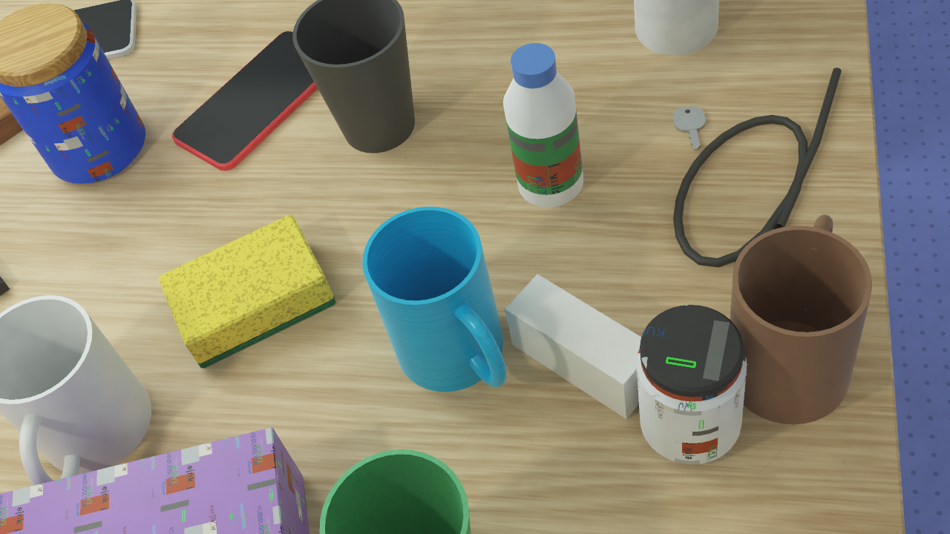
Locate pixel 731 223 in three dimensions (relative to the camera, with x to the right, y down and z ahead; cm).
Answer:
(18.5, -3.1, 82.4)

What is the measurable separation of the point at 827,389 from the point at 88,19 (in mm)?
737

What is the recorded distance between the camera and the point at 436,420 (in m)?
0.766

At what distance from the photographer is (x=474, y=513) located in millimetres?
723

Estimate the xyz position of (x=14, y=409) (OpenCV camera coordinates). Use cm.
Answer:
(-28.4, 8.8, 70.6)

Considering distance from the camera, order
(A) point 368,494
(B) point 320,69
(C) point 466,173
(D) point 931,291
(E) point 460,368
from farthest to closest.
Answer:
(D) point 931,291, (C) point 466,173, (B) point 320,69, (E) point 460,368, (A) point 368,494

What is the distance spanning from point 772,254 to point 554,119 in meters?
0.178

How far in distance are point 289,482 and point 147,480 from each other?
85 mm

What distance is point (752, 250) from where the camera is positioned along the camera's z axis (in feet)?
2.249

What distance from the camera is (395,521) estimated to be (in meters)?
0.683

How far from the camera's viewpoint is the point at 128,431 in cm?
77.4

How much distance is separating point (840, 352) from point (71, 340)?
0.505 meters

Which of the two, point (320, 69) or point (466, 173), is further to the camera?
point (466, 173)

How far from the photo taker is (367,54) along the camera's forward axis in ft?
2.989

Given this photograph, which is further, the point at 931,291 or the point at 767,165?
the point at 931,291

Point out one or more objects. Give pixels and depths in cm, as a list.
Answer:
- mug (77, 406): 72.4 cm

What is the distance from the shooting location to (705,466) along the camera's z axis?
719 mm

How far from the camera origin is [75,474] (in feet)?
2.470
